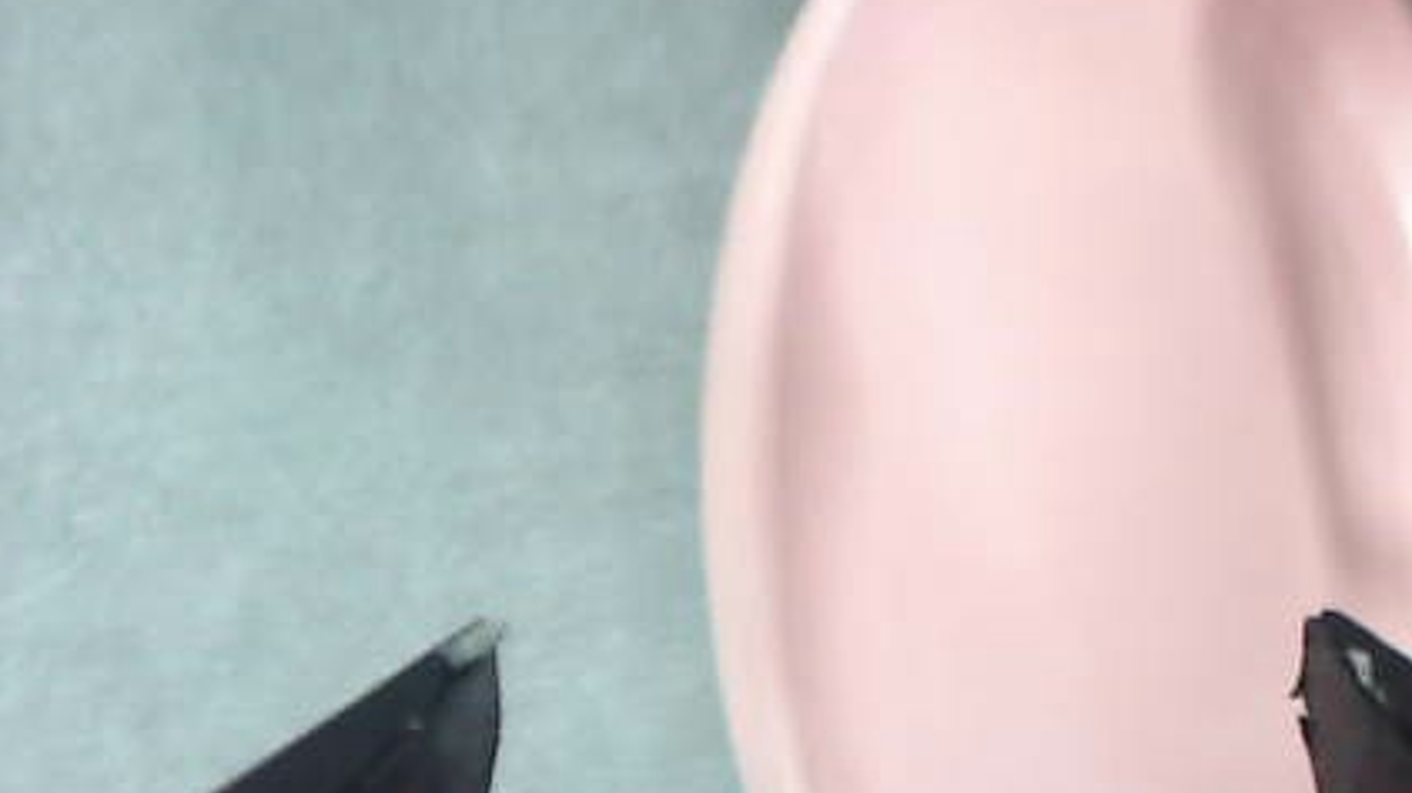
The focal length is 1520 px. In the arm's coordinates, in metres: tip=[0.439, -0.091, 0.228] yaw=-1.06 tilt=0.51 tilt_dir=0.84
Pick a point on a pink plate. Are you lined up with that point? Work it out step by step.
Pink plate: at (1115, 433)
Spot straight below the gripper: (1046, 578)
Error right in the image ≈ 0.010 m
Error up in the image ≈ 0.023 m
Image right, in the arm's axes = (cos(yaw), sin(yaw)) = (cos(-1.06), sin(-1.06)) = (0.489, -0.872)
Image up, in the arm's axes = (-sin(yaw), cos(yaw)) = (0.872, 0.489)
Move = error right * image right + error up * image up = 0.010 * (0.489, -0.872) + 0.023 * (0.872, 0.489) = (0.025, 0.003) m
Goal = tip + move = (0.439, -0.091) + (0.025, 0.003) = (0.464, -0.088) m
Distance to move = sqrt(0.025^2 + 0.003^2) = 0.025 m
Lined up (within 0.02 m)? 0.025 >= 0.02, so no
